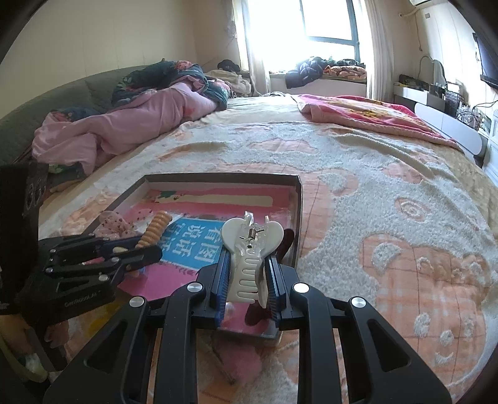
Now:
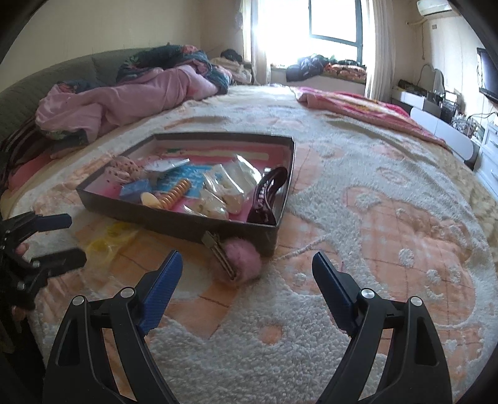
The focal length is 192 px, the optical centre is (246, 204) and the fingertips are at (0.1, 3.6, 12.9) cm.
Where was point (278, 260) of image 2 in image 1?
[282, 351]
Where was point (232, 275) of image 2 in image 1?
[232, 381]
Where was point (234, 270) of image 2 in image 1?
[233, 379]
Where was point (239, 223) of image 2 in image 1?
[238, 332]
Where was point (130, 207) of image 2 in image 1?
[120, 292]
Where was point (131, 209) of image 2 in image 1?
[121, 294]
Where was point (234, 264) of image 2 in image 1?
[232, 377]
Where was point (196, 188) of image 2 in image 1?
[190, 254]
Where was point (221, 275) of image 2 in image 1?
[221, 377]
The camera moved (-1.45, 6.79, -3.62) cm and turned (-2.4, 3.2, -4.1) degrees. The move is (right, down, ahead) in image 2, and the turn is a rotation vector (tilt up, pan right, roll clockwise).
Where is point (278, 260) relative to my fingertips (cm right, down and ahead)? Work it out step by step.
In image 1: (282, 351)
Lens distortion: too large to triangulate
Estimated depth ≈ 16.4 cm
Right of the camera ≈ 2.8 cm
Down from the camera ≈ 5.0 cm
From the fingertips = (right, down, depth) − fingertips = (2.8, 5.0, 16.4) − (0.1, 3.6, 12.9) = (2.7, 1.4, 3.5) cm
Is that point where the fingertips would close? no
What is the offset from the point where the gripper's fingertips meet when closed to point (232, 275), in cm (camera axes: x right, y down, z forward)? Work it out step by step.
In image 1: (232, 381)
Lens distortion: too large to triangulate
Estimated depth ≈ 13.0 cm
Right of the camera ≈ -1.0 cm
Down from the camera ≈ 5.1 cm
From the fingertips = (right, down, depth) − fingertips = (-1.0, 5.1, 13.0) − (0.1, 3.6, 12.9) = (-1.1, 1.5, 0.1) cm
Is that point where the fingertips would close? maybe
